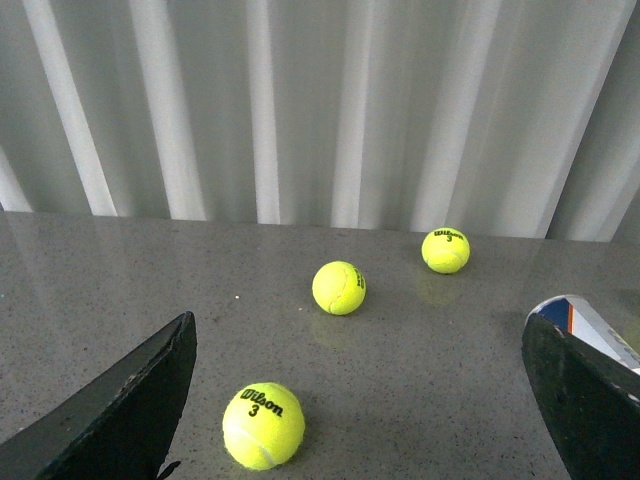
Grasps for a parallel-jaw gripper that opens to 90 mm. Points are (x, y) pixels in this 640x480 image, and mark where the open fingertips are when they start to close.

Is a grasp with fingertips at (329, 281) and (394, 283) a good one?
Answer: No

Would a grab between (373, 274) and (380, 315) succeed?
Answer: No

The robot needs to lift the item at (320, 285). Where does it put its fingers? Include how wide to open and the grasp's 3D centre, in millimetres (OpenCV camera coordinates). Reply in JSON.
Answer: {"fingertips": [[304, 287], [373, 290]], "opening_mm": 87, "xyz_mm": [24, 54, 505]}

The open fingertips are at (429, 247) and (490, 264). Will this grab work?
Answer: No

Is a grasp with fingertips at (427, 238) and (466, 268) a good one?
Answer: Yes

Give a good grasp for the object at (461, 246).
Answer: [[417, 242], [475, 259]]

